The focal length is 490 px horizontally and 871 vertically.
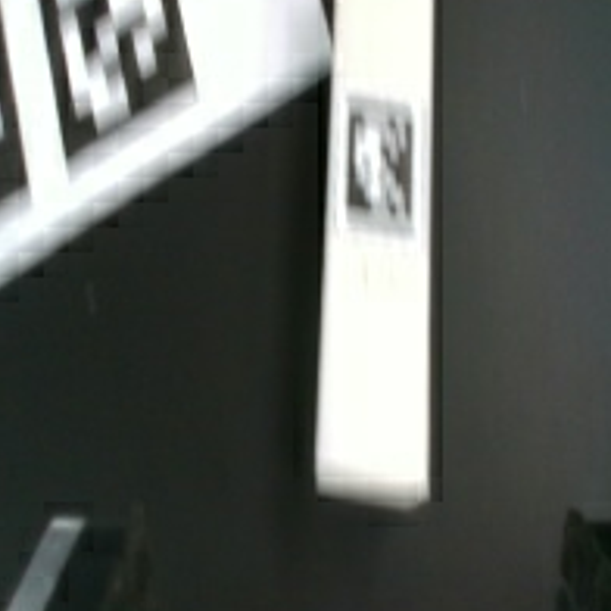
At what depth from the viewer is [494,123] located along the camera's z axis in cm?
17.9

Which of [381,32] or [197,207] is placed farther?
[197,207]

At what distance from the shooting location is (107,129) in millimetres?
177

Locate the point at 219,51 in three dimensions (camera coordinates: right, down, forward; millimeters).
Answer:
(-31, -52, 181)

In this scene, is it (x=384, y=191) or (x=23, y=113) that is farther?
(x=23, y=113)

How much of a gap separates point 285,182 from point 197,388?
0.165 ft

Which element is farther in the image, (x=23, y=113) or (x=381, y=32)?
(x=23, y=113)

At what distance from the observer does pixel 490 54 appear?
0.598 feet

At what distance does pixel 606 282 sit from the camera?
171 millimetres

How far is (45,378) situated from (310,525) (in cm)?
9.1

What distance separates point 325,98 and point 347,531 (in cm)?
8.7

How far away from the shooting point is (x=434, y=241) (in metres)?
0.17

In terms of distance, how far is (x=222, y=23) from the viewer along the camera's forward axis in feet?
0.60

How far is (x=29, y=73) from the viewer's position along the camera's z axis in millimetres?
180

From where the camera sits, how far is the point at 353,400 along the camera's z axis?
0.14m

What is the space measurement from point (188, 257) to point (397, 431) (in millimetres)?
80

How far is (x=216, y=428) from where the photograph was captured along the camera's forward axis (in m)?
0.16

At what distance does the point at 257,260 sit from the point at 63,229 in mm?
66

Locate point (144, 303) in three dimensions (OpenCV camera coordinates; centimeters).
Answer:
(-5.4, 0.0, 16.9)

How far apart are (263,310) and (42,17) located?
102 mm

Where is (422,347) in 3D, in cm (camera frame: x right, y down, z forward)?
(3.3, 0.7, 13.8)
